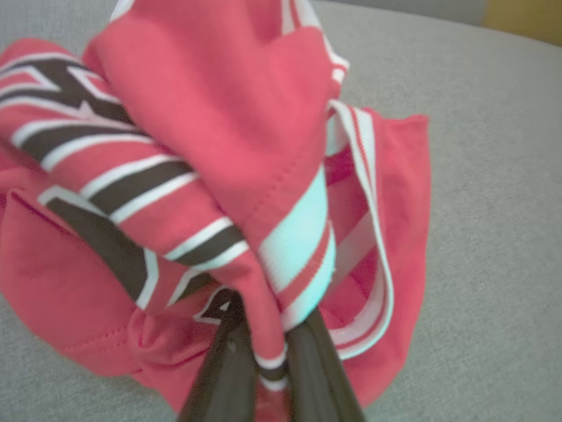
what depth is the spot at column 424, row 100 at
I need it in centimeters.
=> 30.8cm
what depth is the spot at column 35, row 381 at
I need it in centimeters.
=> 13.1cm
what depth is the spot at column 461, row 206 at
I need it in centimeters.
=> 28.1cm
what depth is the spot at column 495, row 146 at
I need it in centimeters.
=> 33.4cm
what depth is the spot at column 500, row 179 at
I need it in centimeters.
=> 31.7cm
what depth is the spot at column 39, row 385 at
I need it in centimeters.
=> 13.1cm
